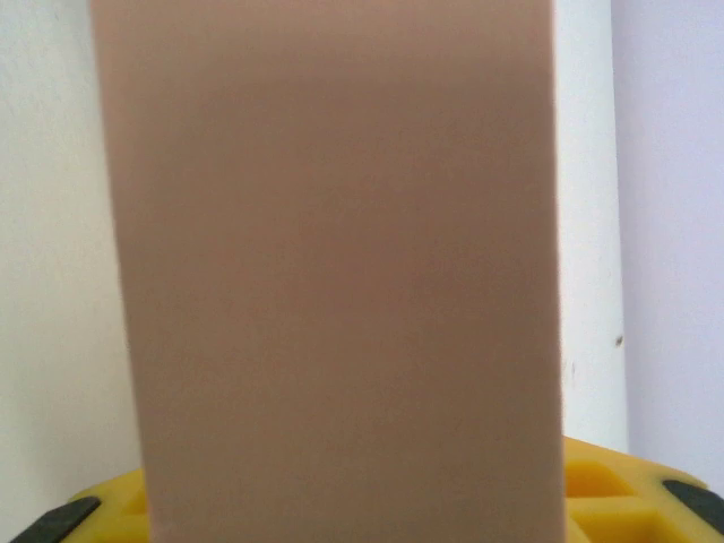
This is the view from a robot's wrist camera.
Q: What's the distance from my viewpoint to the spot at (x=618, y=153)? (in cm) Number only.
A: 38.6
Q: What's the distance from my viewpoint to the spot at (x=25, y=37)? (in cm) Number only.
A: 9.5
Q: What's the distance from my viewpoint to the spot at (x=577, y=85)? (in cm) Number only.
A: 31.6
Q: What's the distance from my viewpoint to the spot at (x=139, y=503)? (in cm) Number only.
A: 6.3
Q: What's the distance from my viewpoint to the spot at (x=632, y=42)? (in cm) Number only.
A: 35.6
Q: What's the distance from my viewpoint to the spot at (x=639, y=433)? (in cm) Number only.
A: 44.0
